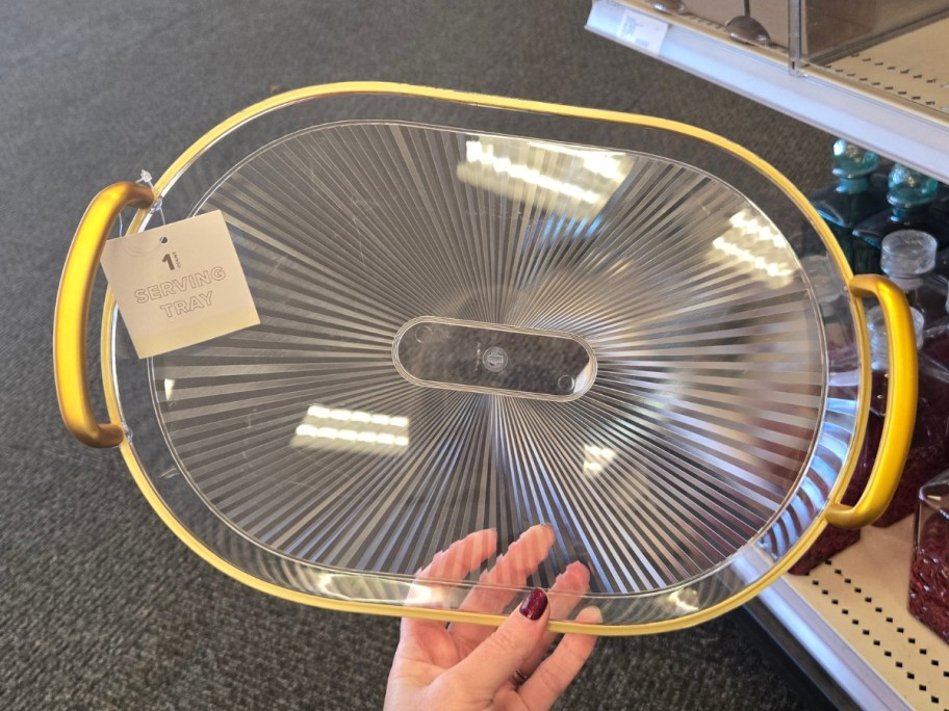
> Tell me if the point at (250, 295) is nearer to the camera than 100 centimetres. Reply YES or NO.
YES
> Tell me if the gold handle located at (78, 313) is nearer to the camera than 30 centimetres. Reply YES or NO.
NO
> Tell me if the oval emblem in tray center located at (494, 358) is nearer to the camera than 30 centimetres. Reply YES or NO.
NO
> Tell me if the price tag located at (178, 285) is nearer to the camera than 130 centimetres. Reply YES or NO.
YES
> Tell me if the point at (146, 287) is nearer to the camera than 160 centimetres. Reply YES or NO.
YES
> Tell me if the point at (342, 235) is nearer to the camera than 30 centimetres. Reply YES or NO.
NO
